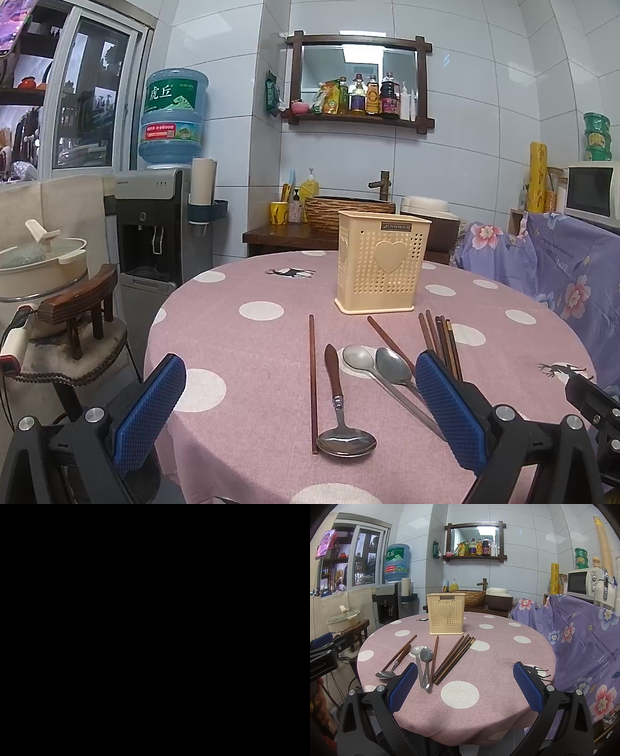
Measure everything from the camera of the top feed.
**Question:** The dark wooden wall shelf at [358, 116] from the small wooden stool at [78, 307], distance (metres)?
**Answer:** Approximately 1.318 metres

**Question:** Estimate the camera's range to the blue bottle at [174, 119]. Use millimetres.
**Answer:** Approximately 876 millimetres

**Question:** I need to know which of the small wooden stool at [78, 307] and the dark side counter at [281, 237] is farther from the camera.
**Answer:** The dark side counter

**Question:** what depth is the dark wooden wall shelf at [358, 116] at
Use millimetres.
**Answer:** Approximately 1255 millimetres

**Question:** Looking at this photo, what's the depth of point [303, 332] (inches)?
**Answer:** Approximately 14.9 inches

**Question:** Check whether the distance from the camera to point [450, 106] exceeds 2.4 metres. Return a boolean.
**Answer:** False

